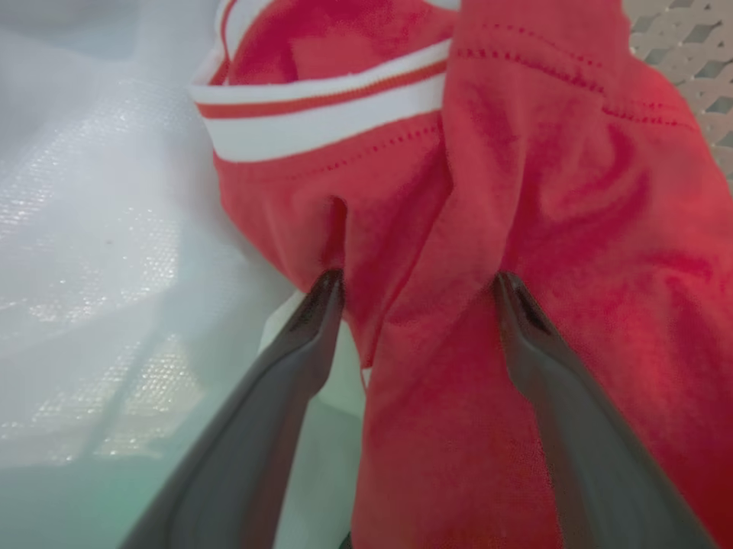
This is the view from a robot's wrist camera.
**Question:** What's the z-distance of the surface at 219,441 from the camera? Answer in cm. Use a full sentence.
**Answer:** From the lens, the surface at 219,441 is about 6.5 cm away.

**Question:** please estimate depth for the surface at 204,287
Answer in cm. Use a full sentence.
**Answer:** The camera is separated from the surface at 204,287 by 12.5 cm.

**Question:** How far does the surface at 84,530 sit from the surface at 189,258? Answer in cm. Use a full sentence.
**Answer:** Measured point to point, the surface at 189,258 and the surface at 84,530 are 7.7 cm apart.

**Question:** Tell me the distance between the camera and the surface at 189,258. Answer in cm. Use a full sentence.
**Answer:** From the lens, the surface at 189,258 is about 12.4 cm away.

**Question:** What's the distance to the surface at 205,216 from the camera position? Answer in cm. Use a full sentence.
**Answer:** The surface at 205,216 lies at roughly 12.6 cm from the camera.

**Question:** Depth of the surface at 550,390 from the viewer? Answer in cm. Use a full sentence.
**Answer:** Along the camera's viewing axis, the surface at 550,390 is 7.0 cm out.

